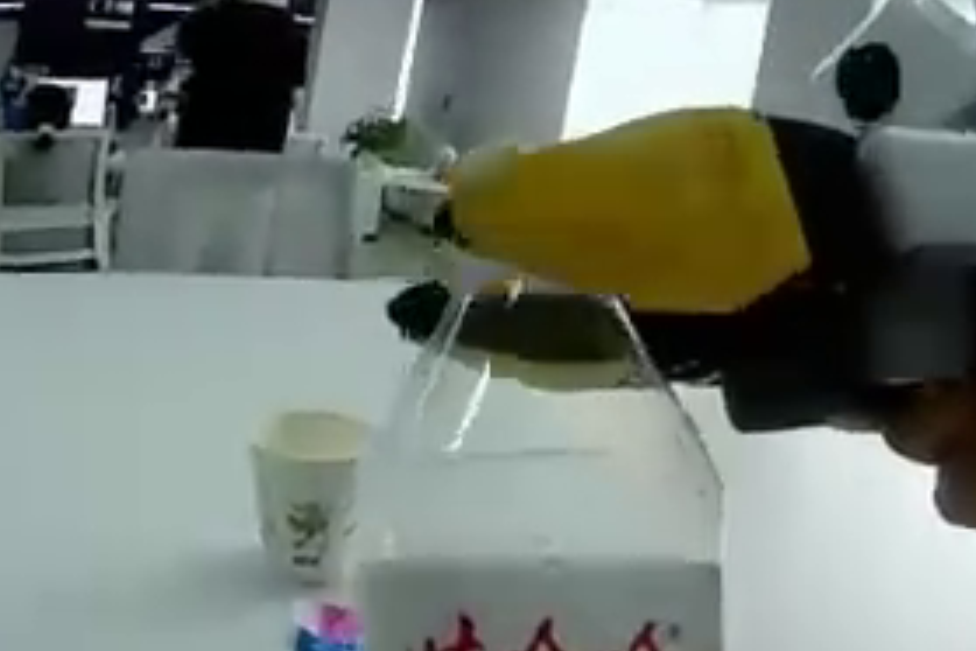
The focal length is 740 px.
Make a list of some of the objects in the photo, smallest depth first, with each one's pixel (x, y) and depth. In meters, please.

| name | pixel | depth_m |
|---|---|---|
| white paper cup | [306, 460] | 0.359 |
| white office chair | [183, 208] | 1.117 |
| computer monitor | [92, 96] | 2.627 |
| green potted plant | [376, 134] | 3.585 |

